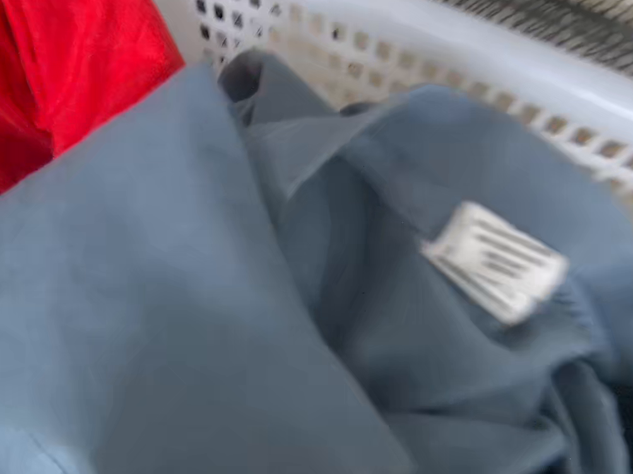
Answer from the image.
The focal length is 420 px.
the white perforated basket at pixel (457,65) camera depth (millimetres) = 159
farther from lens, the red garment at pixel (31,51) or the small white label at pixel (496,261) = red garment
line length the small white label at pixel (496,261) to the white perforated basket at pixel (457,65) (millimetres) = 98
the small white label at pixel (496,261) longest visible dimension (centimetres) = 2.7
